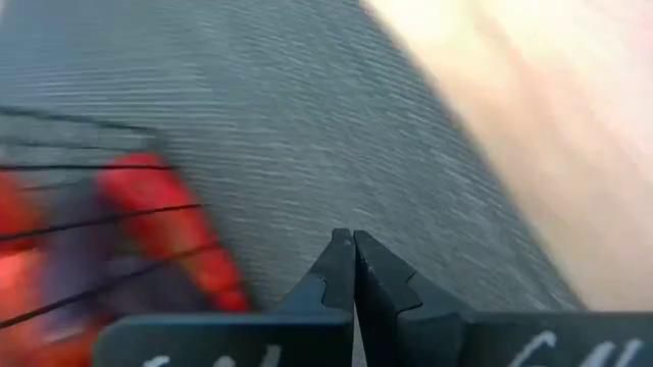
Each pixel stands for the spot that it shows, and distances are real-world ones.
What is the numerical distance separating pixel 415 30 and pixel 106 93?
243 mm

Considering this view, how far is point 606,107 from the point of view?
127 millimetres

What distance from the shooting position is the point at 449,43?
0.15 meters

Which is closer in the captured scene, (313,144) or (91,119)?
(313,144)

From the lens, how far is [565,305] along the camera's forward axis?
0.14 metres

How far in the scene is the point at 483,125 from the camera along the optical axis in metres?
0.15

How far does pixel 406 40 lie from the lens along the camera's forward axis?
0.16m

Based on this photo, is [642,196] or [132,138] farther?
[132,138]

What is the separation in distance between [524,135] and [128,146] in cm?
26.7

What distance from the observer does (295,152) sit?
0.19m

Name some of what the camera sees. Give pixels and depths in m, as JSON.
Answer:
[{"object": "red pepper", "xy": [154, 205], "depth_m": 0.197}]

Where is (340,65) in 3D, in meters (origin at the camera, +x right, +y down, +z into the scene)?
(0.009, -0.063, 0.173)

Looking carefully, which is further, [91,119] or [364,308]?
[91,119]

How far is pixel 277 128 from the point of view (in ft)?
0.64

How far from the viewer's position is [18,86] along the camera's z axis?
1.055 feet

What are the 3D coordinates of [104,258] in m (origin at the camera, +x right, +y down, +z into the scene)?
(-0.105, 0.035, 0.157)

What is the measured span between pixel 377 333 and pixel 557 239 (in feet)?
0.36

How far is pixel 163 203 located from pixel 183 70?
0.09 metres
